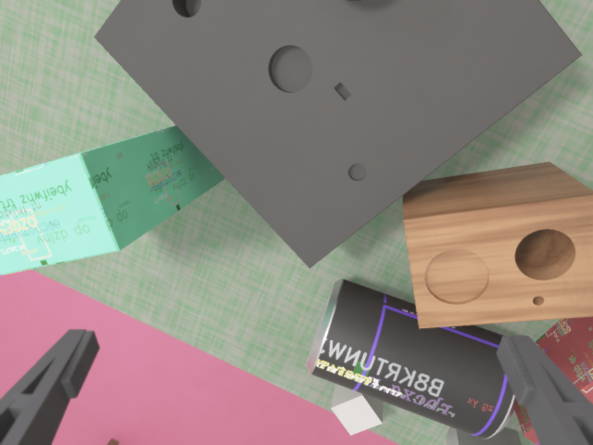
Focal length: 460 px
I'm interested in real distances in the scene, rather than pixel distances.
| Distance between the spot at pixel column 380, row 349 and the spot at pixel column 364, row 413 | 3 in |
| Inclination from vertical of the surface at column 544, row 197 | 2 degrees |
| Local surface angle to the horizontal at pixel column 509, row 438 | 90 degrees |
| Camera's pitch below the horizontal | 67 degrees |
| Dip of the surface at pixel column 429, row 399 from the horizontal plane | 5 degrees |
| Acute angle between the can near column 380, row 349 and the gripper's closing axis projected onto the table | 15 degrees |
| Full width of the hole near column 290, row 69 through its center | 1 in |
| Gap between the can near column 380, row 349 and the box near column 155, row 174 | 4 in |
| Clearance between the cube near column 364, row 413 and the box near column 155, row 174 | 7 in |
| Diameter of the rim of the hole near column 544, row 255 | 1 in |
